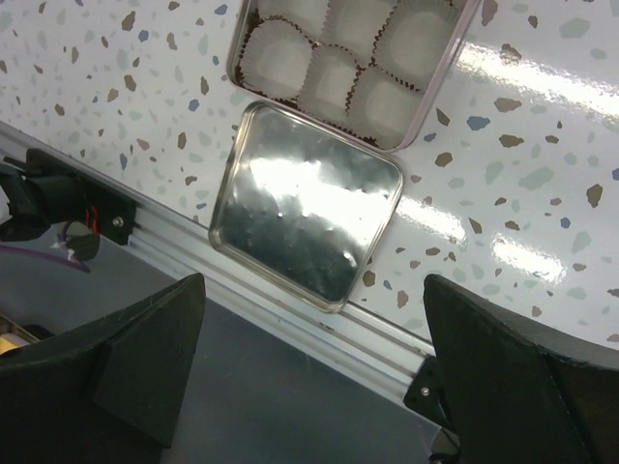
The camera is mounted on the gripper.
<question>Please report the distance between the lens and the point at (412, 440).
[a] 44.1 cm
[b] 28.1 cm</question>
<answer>a</answer>
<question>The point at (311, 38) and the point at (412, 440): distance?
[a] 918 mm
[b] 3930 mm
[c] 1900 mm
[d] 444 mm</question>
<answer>d</answer>
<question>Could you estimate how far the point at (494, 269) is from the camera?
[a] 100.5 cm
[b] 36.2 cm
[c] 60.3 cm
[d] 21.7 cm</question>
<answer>b</answer>
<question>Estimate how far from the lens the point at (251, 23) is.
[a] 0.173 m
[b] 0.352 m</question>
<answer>b</answer>
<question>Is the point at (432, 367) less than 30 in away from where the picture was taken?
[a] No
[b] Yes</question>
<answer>b</answer>
